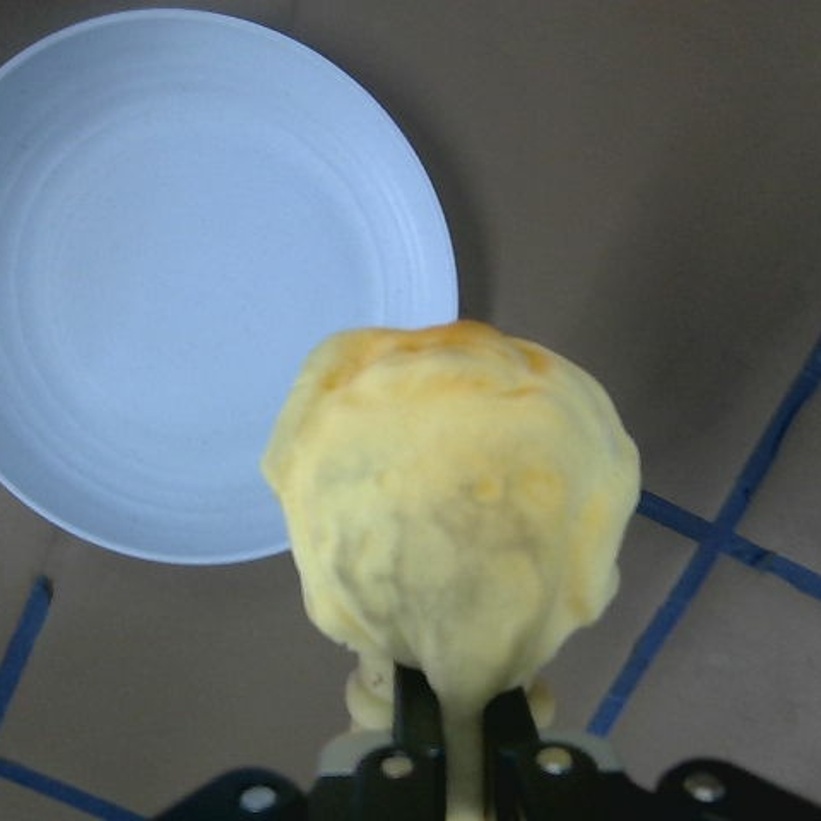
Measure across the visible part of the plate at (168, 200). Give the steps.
Real size ~ 19.6 cm
Edge pixels: (8, 488), (320, 57)
Size in the image = sqrt((320 - 8)**2 + (488 - 57)**2) = 532 px
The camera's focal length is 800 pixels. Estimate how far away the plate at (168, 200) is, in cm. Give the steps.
Distance = focal length * real size / size in the image = 800 * 19.6 / 532 = 29.5 cm
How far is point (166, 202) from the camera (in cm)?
30.3
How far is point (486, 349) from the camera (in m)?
0.157
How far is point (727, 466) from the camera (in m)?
0.328
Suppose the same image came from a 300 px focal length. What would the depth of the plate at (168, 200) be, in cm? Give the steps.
Distance = focal length * real size / size in the image = 300 * 19.6 / 532 = 11.1 cm
